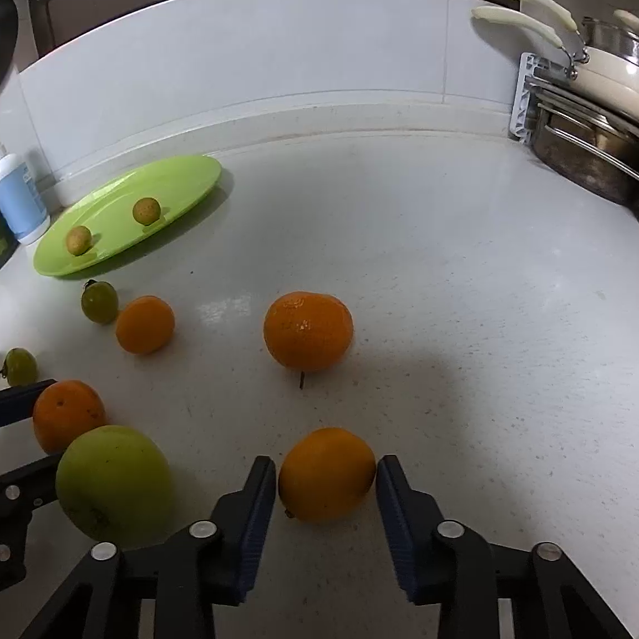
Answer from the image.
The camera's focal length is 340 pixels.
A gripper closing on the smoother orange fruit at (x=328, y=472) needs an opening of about 3.5 centimetres.
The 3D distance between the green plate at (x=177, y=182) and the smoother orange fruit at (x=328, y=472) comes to 34.7 centimetres.
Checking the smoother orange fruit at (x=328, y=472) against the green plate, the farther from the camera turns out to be the green plate.
